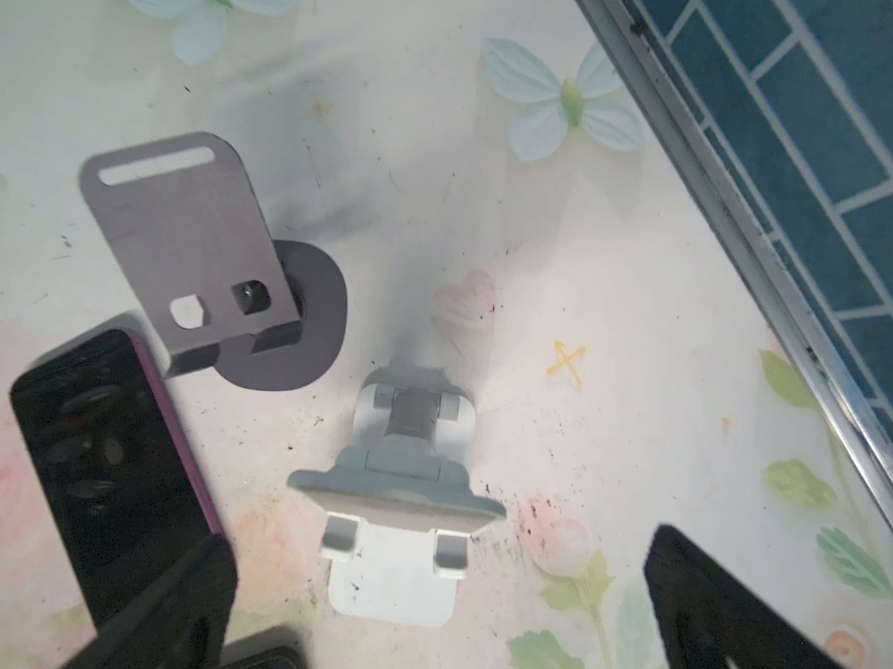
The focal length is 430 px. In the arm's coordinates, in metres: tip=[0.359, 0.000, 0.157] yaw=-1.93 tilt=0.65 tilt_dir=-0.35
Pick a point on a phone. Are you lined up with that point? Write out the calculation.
Phone: pixel (128, 497)
Where the gripper would land if it went straight down: (433, 456)
Error right in the picture ≈ -0.161 m
Error up in the picture ≈ -0.017 m
Picture right, in the arm's axes = (cos(yaw), sin(yaw)) = (cos(-1.93), sin(-1.93)) = (-0.352, -0.936)
Picture up, in the arm's axes = (-sin(yaw), cos(yaw)) = (0.936, -0.352)
Move = error right · picture right + error up · picture up = -0.161 · (-0.352, -0.936) + (-0.017) · (0.936, -0.352) = (0.041, 0.157) m
Goal = tip + move = (0.359, 0.000) + (0.041, 0.157) = (0.400, 0.157) m
Distance to move = √(0.041² + 0.157²) = 0.162 m
Lined up (within 0.02 m)? 0.162 ≥ 0.02, so no
